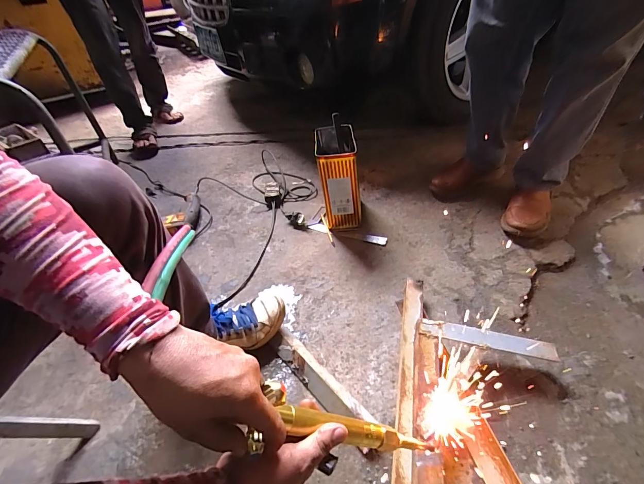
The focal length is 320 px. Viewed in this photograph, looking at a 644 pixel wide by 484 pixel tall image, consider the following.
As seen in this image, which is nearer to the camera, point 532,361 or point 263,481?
point 263,481

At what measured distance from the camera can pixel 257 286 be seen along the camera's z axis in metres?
0.83

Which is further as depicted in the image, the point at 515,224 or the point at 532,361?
the point at 515,224

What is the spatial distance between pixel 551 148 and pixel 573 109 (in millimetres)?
100

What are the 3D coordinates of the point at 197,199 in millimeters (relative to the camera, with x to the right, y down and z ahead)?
(-434, -146, 1119)

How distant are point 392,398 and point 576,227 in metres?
0.78

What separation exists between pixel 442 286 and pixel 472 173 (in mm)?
453

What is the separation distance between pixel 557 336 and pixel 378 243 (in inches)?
18.11

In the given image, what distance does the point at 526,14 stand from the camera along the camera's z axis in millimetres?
735

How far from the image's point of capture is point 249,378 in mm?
273

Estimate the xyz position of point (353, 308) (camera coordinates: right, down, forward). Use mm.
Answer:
(76, 158, 769)

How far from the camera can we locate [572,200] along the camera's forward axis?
1016 mm

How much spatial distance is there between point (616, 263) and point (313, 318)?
81.1 cm

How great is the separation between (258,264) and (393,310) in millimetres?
386

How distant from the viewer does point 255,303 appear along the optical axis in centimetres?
71.3

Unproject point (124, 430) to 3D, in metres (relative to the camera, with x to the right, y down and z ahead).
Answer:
(-0.370, 0.354, 0.606)

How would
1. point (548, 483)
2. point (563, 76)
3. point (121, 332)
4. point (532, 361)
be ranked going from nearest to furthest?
point (121, 332) → point (548, 483) → point (532, 361) → point (563, 76)

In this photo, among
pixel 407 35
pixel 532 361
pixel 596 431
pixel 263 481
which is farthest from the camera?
pixel 407 35

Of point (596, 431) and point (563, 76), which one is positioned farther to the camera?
point (563, 76)

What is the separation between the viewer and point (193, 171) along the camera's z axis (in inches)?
53.43

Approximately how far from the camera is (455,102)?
1420 millimetres

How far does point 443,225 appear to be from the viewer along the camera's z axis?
37.58 inches

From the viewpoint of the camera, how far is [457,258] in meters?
0.87
